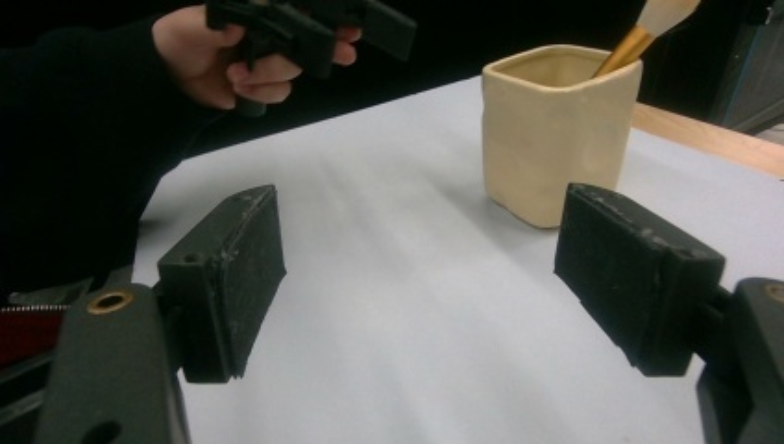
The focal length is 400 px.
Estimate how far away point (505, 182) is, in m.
0.311
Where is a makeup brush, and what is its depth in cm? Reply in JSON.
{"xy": [651, 24], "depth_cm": 24.3}
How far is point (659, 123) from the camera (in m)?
0.464
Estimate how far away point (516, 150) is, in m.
0.284
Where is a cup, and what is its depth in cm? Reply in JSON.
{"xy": [557, 115], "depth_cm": 24.8}
